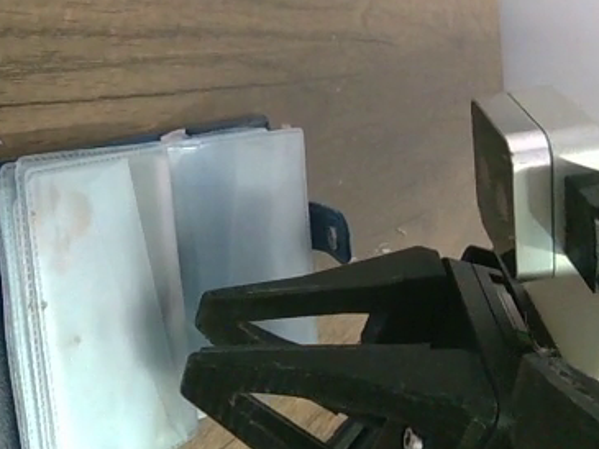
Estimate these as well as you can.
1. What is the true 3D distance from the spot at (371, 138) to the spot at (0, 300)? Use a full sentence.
Going straight from the spot at (371, 138) to the spot at (0, 300) covers 26.5 cm.
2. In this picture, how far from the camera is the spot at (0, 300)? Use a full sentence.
The scene depth at the spot at (0, 300) is 15.5 cm.
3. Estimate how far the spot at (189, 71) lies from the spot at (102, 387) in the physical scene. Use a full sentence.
The distance separating the spot at (102, 387) and the spot at (189, 71) is roughly 11.5 cm.
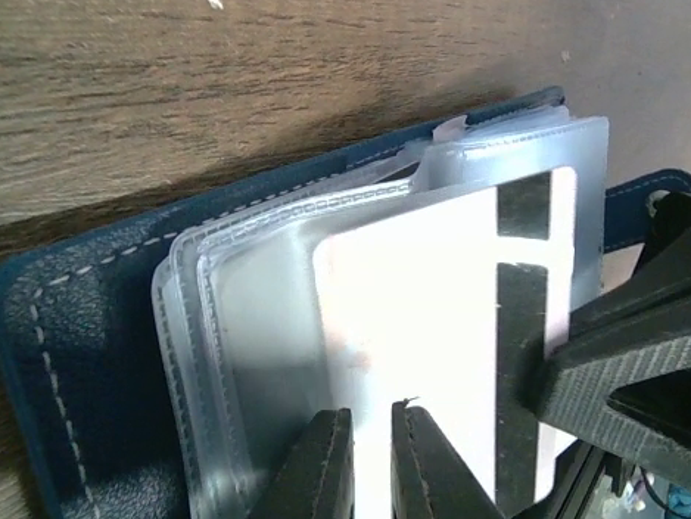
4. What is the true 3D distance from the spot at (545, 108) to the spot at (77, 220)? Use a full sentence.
Going straight from the spot at (545, 108) to the spot at (77, 220) covers 12.0 cm.
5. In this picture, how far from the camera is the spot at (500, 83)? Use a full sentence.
The scene depth at the spot at (500, 83) is 15.3 cm.
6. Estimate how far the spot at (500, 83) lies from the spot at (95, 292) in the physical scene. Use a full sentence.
The distance separating the spot at (95, 292) and the spot at (500, 83) is roughly 12.3 cm.
